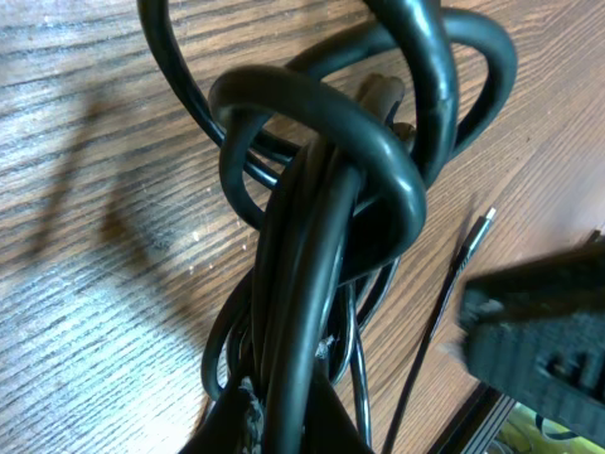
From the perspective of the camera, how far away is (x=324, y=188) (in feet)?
0.214

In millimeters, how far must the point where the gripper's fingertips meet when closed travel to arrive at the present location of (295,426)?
32

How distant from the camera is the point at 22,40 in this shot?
0.268ft

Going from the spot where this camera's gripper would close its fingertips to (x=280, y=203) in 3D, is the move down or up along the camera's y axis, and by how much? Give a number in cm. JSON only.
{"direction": "up", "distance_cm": 3.8}

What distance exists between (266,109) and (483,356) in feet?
0.250

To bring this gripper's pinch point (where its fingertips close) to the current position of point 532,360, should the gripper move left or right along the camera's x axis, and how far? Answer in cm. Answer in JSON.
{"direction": "right", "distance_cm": 5.7}

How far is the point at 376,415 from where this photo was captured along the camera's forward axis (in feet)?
0.816

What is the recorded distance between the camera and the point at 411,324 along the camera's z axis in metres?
0.246

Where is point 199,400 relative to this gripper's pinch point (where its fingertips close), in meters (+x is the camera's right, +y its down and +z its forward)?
(-0.033, 0.028, 0.050)

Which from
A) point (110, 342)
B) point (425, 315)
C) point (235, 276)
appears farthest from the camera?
point (425, 315)

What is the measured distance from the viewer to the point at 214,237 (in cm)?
12.9

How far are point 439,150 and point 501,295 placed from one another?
58mm

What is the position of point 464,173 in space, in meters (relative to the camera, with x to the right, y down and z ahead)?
(0.092, -0.030, 0.235)

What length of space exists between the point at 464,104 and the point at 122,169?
0.174 m

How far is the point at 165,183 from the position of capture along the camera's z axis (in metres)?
0.113

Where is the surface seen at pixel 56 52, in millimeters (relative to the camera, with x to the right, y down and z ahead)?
(-54, -38, 86)

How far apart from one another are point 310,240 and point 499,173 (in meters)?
0.245

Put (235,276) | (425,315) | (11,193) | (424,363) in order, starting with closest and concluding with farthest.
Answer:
(11,193), (235,276), (425,315), (424,363)

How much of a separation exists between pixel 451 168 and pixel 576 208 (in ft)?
0.953

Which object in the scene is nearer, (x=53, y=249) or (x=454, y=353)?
(x=53, y=249)

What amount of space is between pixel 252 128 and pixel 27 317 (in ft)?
0.245

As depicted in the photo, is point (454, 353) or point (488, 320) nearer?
point (488, 320)

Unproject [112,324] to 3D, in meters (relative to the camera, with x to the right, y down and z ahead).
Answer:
(-0.054, 0.028, 0.114)

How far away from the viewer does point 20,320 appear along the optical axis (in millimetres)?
97

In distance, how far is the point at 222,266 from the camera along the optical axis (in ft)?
0.442

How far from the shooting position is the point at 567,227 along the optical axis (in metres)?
0.426

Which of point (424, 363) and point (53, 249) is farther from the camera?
point (424, 363)
